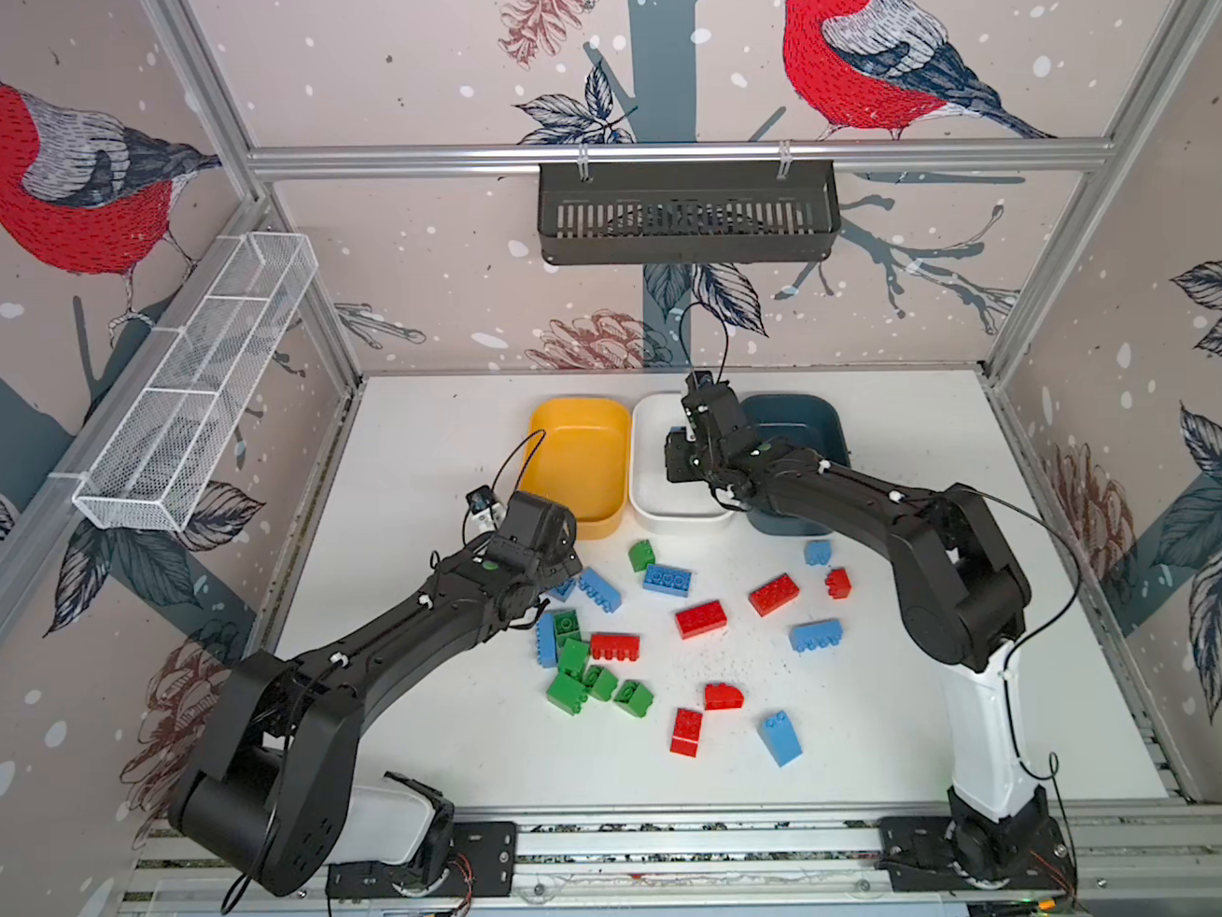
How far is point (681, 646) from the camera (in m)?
0.904
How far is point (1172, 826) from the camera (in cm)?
77.5
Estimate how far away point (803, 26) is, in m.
0.853
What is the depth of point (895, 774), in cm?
81.2
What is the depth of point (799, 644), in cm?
89.6
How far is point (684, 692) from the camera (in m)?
0.868
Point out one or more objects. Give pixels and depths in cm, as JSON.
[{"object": "blue lego brick", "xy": [659, 578], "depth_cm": 94.9}, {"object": "small green lego brick", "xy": [641, 554], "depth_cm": 97.4}, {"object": "red lego brick", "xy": [837, 580], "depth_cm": 94.0}, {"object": "green lego brick", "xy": [632, 696], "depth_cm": 83.9}, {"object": "green lego brick", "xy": [568, 695], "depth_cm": 85.0}, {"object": "green lego brick", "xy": [600, 683], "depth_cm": 85.2}]
